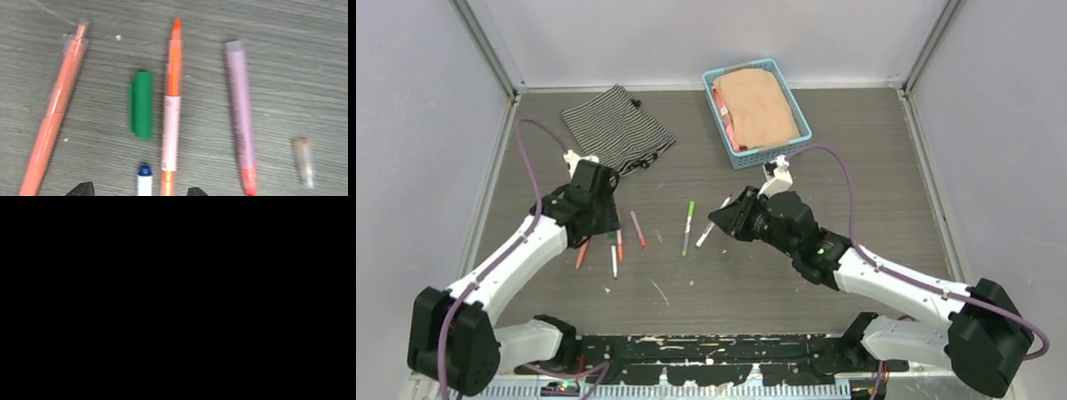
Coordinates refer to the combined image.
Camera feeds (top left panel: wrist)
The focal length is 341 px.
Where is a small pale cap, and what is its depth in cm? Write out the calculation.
Position in the image: (305, 161)
Opposite edges: (300, 137), (308, 187)
Apparent size = √((308 − 300)² + (187 − 137)²) = 51 px
Physical size ≈ 3.5 cm
Depth = focal length × physical size / apparent size = 341 × 3.5 / 51 = 23.4 cm
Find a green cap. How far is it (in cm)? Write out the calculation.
Position in the image: (141, 104)
Opposite edges: (140, 69), (140, 138)
Apparent size = 138 − 69 = 69 px
Physical size ≈ 4.2 cm
Depth = focal length × physical size / apparent size = 341 × 4.2 / 69 = 20.8 cm
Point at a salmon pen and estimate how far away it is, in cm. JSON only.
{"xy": [47, 144], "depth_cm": 21.4}
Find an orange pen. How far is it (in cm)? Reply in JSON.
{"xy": [169, 122], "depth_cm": 21.2}
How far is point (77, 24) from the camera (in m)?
0.202
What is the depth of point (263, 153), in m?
0.228
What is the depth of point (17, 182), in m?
0.229
